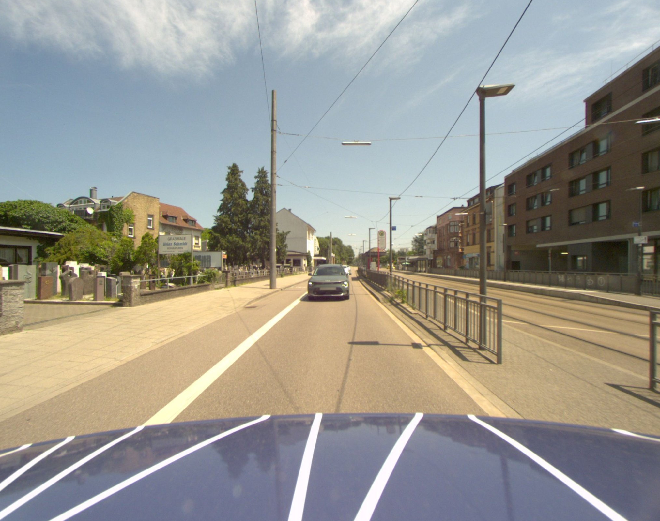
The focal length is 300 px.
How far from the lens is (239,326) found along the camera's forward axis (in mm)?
8082

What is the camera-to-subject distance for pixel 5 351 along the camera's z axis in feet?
17.1

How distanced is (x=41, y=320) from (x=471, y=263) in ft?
202

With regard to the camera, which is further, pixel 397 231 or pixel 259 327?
pixel 397 231

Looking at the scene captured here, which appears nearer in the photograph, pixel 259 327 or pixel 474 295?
pixel 259 327

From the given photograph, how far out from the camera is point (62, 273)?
11.7m

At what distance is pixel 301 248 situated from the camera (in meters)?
64.1

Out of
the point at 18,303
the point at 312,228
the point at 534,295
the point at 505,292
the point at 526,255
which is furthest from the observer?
the point at 312,228

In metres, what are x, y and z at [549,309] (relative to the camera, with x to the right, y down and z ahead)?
(8.35, 1.90, 11.64)

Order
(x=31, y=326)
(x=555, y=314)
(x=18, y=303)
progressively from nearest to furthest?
1. (x=18, y=303)
2. (x=31, y=326)
3. (x=555, y=314)

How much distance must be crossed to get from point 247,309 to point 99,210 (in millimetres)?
42716

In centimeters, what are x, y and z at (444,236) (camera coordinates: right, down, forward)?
(2827, -581, 7512)

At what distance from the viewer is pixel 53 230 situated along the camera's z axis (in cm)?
1732

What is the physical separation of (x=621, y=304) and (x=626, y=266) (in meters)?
22.6

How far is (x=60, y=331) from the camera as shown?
673cm

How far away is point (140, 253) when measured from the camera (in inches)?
593

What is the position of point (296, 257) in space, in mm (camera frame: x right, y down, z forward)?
(-6806, -538, 59054)

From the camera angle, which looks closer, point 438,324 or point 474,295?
point 438,324

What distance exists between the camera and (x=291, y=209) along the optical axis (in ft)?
228

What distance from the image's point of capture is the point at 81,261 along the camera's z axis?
16.7 metres

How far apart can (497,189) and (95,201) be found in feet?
197

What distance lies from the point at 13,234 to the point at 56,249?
2410 mm

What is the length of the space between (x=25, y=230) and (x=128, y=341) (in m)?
16.7
